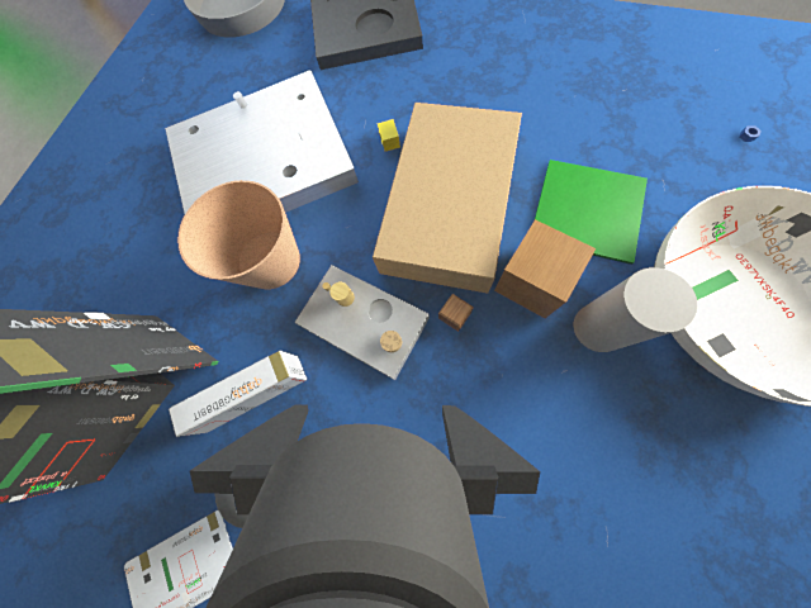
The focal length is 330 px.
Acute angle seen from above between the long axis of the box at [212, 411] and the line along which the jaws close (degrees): 28
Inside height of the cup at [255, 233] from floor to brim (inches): 2.4
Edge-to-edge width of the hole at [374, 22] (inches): 1.8
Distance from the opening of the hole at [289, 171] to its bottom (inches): 0.5
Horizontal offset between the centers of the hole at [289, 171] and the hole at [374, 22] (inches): 9.0
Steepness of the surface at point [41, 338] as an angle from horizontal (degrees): 76
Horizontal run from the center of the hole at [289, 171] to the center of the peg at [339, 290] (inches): 5.9
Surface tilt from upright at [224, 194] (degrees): 13
